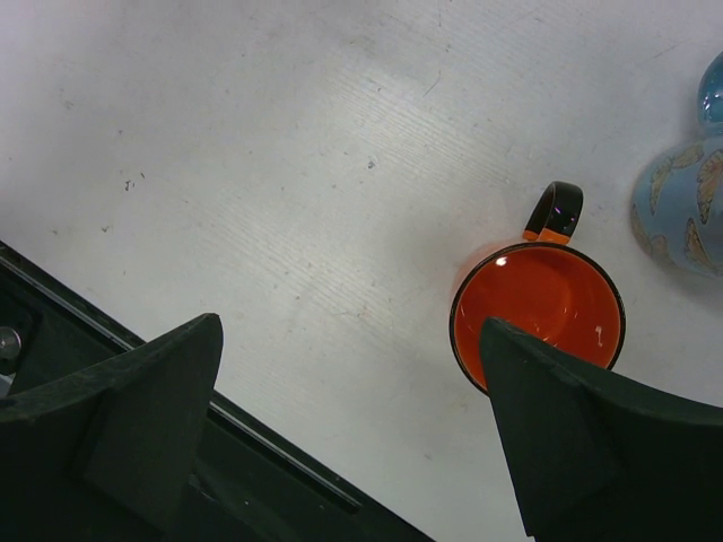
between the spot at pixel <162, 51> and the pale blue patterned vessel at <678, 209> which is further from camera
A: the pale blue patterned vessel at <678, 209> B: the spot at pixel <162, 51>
B
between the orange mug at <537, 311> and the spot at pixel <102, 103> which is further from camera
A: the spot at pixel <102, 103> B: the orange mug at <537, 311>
A
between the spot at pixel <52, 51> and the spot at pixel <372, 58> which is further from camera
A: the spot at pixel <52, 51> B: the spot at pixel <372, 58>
A
